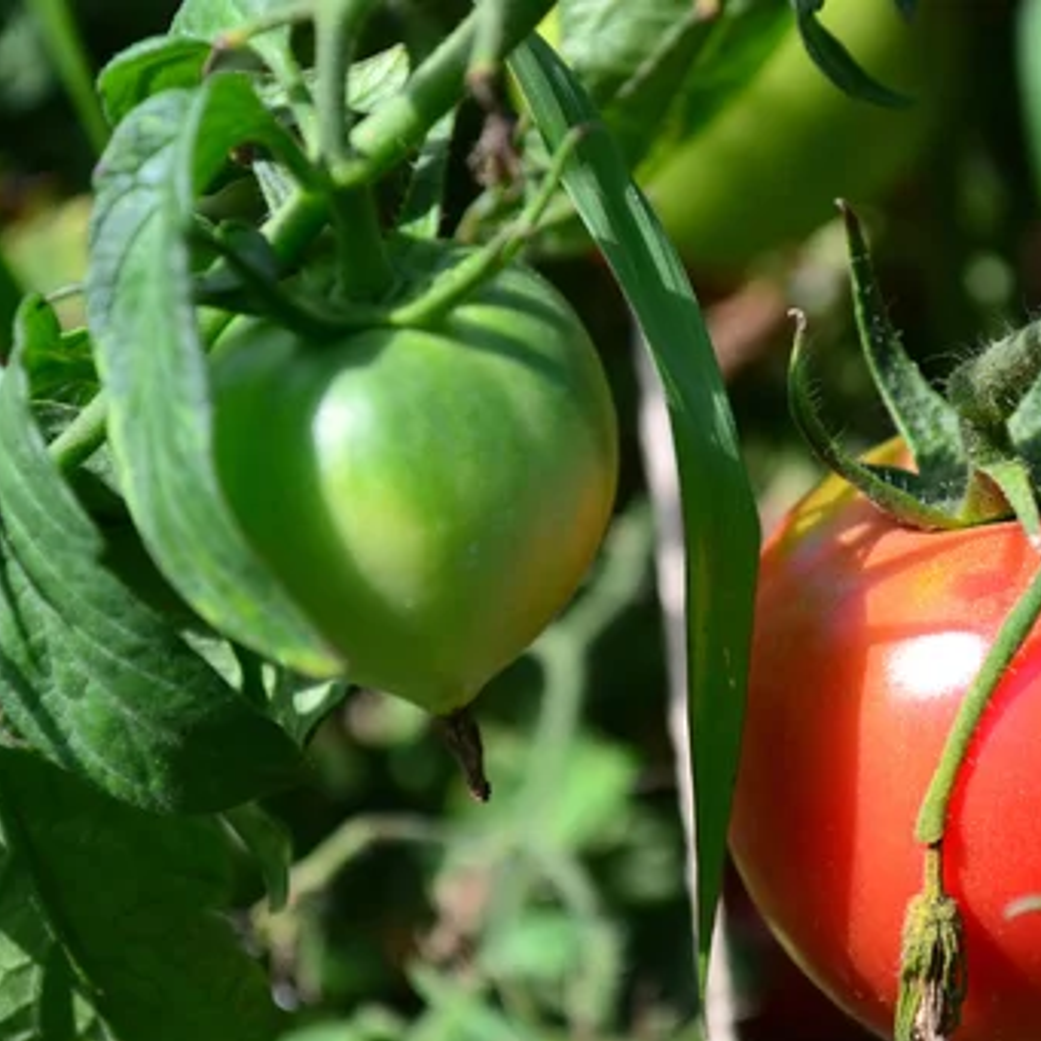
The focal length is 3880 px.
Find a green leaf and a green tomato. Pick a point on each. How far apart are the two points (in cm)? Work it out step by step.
Green leaf: at (694, 450), depth: about 43.3 cm
Green tomato: at (422, 480), depth: about 40.4 cm
Difference in the image plane: about 2.8 cm
Depth difference = 43.3 - 40.4 = 2.9 cm
Distance = sqrt(difference in the image plane^2 + depth difference^2) = sqrt(2.8^2 + 2.9^2) = 4.0 cm
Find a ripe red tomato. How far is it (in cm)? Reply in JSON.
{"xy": [1024, 779], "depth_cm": 45.6}
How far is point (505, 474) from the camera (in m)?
0.410
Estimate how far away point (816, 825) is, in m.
0.472
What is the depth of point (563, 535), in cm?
41.9
